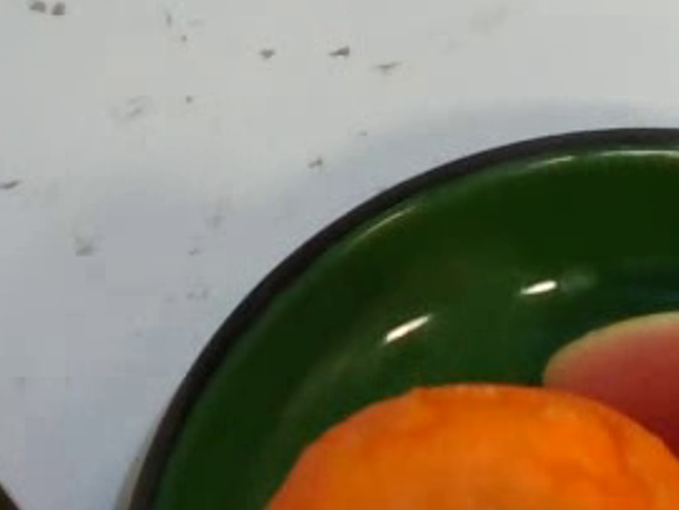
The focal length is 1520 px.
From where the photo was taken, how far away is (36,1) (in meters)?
0.373

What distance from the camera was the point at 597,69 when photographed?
37.8 centimetres

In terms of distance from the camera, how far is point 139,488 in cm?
29.7

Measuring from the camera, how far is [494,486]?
0.579ft

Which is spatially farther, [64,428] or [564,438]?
[64,428]

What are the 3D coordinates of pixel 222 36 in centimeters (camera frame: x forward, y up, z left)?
(37.3, 5.3, 2.8)

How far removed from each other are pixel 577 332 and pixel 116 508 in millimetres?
109

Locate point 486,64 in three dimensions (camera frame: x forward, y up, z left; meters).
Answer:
(0.376, 0.046, -0.035)

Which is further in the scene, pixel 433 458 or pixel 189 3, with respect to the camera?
pixel 189 3

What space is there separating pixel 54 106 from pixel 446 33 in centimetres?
9.7

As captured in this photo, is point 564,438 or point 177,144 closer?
point 564,438

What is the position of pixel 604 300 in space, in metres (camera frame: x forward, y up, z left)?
(0.344, -0.010, -0.059)

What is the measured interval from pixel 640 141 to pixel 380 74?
0.070 metres

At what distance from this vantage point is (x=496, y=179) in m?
0.328

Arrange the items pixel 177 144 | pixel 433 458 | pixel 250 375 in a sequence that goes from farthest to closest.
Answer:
pixel 177 144, pixel 250 375, pixel 433 458

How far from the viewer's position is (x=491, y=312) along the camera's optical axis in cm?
33.9

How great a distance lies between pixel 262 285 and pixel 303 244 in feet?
0.044

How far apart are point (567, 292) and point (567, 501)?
17.1 cm

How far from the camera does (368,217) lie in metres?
0.321

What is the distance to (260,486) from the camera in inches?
12.43

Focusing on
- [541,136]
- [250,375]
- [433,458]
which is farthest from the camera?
[541,136]

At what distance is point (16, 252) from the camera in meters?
0.347

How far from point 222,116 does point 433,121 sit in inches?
1.98
